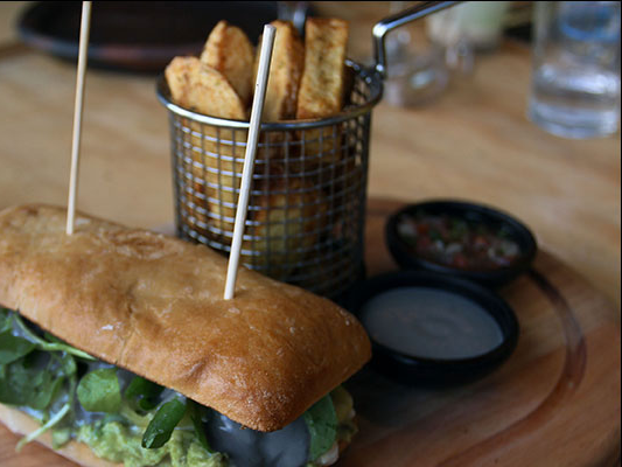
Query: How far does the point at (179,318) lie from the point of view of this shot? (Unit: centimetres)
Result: 48
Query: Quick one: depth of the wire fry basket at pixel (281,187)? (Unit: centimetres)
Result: 54
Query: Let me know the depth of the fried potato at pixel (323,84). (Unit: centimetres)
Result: 52
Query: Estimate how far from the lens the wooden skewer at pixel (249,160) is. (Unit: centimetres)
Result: 46
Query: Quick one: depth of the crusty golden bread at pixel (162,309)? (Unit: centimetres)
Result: 49
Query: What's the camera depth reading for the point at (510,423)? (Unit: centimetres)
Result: 53
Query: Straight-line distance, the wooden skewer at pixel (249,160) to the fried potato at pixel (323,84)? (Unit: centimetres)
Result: 8
